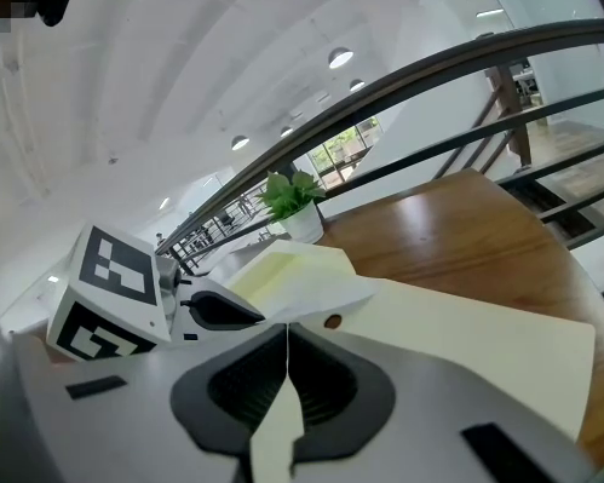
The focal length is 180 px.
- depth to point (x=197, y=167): 416 centimeters.
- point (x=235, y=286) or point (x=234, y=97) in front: Point (x=235, y=286).
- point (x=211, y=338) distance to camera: 14 centimeters.
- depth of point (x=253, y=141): 506 centimeters.
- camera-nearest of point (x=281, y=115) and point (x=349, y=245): Point (x=349, y=245).
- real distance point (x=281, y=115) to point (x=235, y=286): 633 centimeters.
